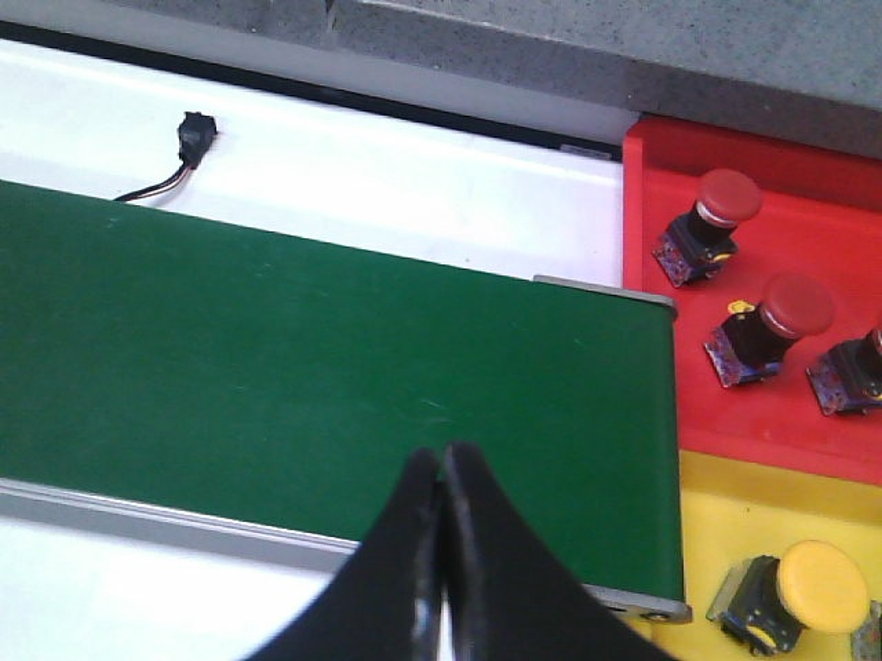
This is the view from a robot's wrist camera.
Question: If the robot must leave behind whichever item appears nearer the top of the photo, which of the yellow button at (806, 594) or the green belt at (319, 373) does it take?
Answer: The yellow button.

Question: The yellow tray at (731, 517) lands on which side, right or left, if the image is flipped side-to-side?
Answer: Left.

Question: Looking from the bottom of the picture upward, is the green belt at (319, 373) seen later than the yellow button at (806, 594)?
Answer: Yes.

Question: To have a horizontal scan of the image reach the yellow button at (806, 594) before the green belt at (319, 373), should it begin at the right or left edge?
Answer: Right.

